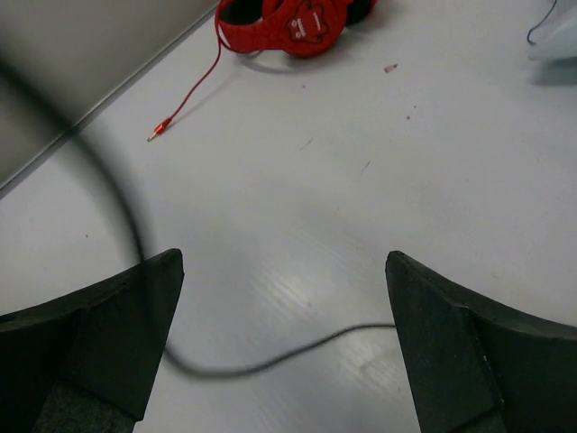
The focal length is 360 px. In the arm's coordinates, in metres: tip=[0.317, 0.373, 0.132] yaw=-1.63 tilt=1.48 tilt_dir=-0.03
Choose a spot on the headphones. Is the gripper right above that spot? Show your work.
Headphones: at (301, 27)
Going straight down, the gripper lands at: (339, 332)
Error right in the image ≈ -0.007 m
Error up in the image ≈ 0.280 m
Image right, in the arm's axes = (cos(yaw), sin(yaw)) = (cos(-1.63), sin(-1.63)) = (-0.059, -0.998)
Image up, in the arm's axes = (-sin(yaw), cos(yaw)) = (0.998, -0.059)
Move = error right × image right + error up × image up = -0.007 × (-0.059, -0.998) + 0.280 × (0.998, -0.059) = (0.280, -0.010) m
New position = tip + move = (0.317, 0.373) + (0.280, -0.010) = (0.597, 0.363) m
Length of the move = √(0.280² + (-0.010)²) = 0.280 m
Lined up (within 0.02 m)? 0.280 ≥ 0.02, so no
